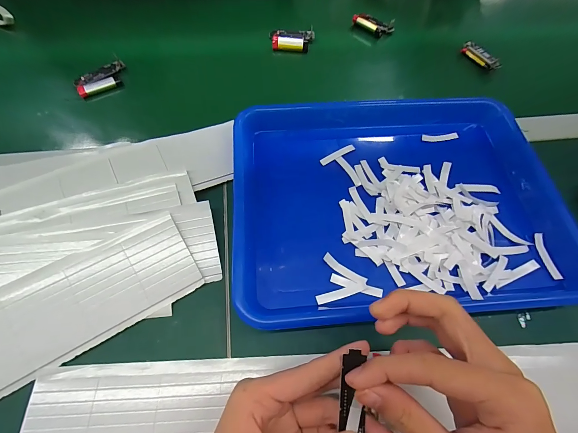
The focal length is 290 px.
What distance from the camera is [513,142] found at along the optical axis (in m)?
0.340

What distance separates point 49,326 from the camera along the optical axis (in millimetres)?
242

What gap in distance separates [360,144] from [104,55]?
2.919 feet

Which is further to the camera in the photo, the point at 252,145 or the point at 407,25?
the point at 407,25

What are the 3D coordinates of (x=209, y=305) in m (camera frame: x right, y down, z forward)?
(-0.072, 0.081, 0.267)

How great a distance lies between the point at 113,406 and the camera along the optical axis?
22.8cm

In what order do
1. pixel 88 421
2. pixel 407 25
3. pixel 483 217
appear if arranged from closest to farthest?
1. pixel 88 421
2. pixel 483 217
3. pixel 407 25

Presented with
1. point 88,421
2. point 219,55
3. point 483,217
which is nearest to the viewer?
point 88,421

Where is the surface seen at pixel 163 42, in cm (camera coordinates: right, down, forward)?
(-39.1, -54.0, 90.9)

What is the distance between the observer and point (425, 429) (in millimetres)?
157

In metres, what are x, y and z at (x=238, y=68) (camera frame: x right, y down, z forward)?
(-0.176, -0.513, 1.017)

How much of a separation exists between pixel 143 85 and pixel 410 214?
3.213 ft

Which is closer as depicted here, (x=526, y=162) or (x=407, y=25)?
(x=526, y=162)

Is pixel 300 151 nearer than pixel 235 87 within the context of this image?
Yes

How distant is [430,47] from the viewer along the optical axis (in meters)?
0.766

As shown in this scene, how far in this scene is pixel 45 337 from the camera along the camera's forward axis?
24.1cm

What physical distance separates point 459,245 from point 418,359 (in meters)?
0.164

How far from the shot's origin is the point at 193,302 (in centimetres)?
26.7

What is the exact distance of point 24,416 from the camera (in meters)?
0.223

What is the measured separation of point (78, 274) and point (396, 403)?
26.4 cm

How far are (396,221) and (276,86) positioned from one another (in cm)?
91.2

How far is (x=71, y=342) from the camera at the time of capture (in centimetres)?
24.4

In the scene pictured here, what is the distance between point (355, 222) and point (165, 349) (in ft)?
0.701
